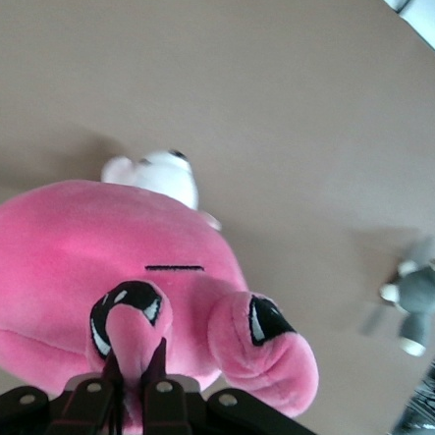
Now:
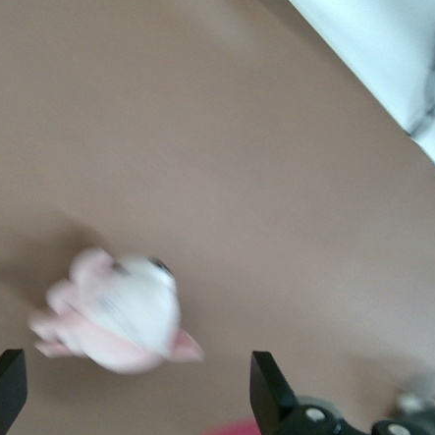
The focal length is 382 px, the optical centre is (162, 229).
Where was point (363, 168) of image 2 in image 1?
[352, 52]
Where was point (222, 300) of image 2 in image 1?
[233, 192]
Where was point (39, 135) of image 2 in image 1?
[55, 59]
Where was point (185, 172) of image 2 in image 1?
[186, 77]
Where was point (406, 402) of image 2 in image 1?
[404, 267]
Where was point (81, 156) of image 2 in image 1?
[93, 73]
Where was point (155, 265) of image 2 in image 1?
[175, 155]
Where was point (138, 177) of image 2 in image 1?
[146, 86]
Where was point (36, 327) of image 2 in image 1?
hidden
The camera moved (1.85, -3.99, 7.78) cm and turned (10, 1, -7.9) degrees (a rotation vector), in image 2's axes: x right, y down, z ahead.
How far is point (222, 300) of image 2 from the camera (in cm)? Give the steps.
In image 1: (233, 192)
Lens distortion: small
With the camera's turn undone = (233, 192) rotated by (-10, -1, 7.9) degrees = (226, 268)
Shift in y = 268 - 300 = -32 px
Pixels from centre = 268 - 229 = 39 px
Depth = (focal length * move down - pixels from centre * move ahead) / shift = (382 * (-3.99) - 39 * 7.78) / (-32) = (-1524.18 - 303.42) / (-32) = -1827.6 / (-32) = 57.1 cm
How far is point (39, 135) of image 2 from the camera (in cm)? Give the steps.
In image 1: (55, 59)
Lens distortion: small
With the camera's turn undone = (55, 59) rotated by (-10, -1, 7.9) degrees = (73, 121)
Shift in x = 73 - 39 = 34 px
Pixels from centre = 73 - 162 = -89 px
Depth = (focal length * move right - pixels from centre * move ahead) / shift = (382 * 1.85 - (-89) * 7.78) / 34 = (706.7 - (-692.42)) / 34 = 1399.12 / 34 = 41.2 cm
